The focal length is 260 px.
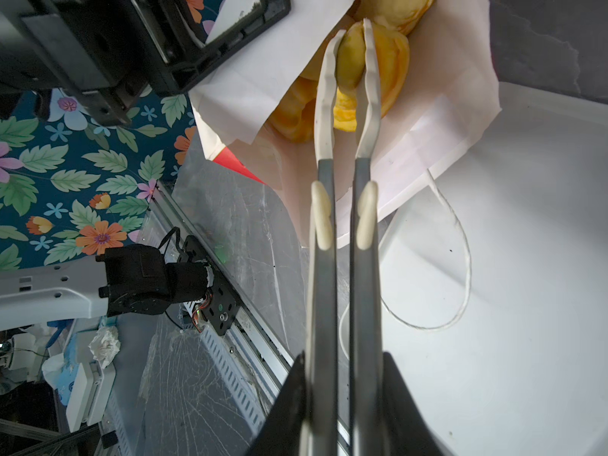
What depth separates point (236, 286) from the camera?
1.495 feet

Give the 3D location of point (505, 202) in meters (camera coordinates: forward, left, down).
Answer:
(0.206, -0.182, -0.021)

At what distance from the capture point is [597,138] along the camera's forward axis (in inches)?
6.61

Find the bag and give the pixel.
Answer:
(425, 157)

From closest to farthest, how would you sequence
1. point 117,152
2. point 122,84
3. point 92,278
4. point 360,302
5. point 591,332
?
point 360,302
point 122,84
point 591,332
point 92,278
point 117,152

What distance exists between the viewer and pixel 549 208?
185mm

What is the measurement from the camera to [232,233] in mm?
480

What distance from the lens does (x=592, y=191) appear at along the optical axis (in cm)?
16.8

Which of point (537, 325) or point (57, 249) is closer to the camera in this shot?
point (537, 325)

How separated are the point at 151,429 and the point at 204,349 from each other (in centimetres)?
24.1

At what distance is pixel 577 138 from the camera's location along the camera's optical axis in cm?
17.6

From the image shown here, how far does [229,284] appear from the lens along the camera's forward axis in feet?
1.519

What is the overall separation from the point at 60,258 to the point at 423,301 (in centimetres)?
77.9

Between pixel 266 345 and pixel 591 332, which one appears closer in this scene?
pixel 591 332

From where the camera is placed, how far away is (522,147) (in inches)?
7.89

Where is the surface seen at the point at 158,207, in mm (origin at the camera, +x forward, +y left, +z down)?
(685, 349, -49)

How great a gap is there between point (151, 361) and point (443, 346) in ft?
2.013

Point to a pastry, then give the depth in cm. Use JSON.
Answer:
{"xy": [349, 58], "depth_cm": 12.8}

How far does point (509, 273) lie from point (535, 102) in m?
0.144
